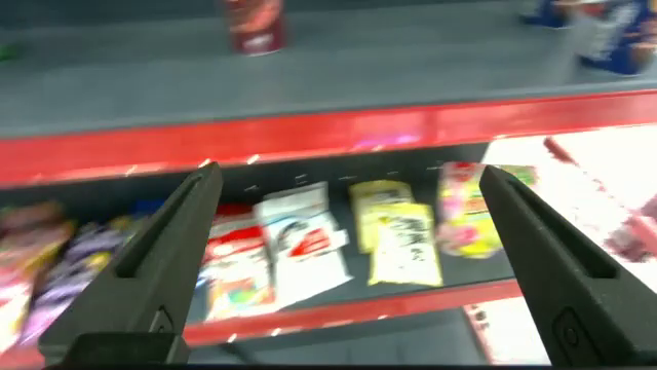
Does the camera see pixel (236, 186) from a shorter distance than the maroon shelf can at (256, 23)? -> No.
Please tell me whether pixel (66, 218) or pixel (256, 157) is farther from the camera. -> Pixel (66, 218).
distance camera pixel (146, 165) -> 32.0 cm.
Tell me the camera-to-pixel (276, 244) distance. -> 66.0 cm.
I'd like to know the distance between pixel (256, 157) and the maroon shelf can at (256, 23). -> 17.6 cm.
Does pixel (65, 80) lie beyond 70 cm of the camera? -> No.
